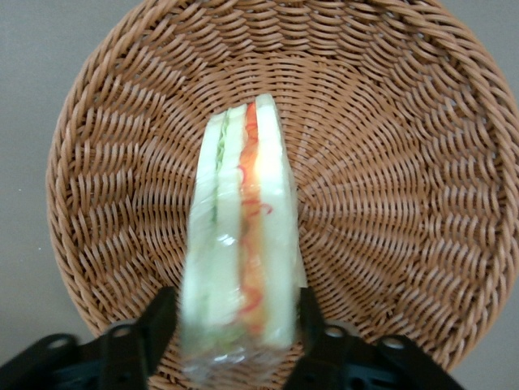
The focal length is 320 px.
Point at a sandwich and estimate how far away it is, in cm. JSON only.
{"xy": [241, 236], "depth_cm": 15.2}
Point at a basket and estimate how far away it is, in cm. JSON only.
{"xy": [389, 162], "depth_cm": 22.1}
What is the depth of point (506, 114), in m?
0.174
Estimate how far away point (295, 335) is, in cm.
14.9
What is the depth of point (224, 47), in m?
0.213
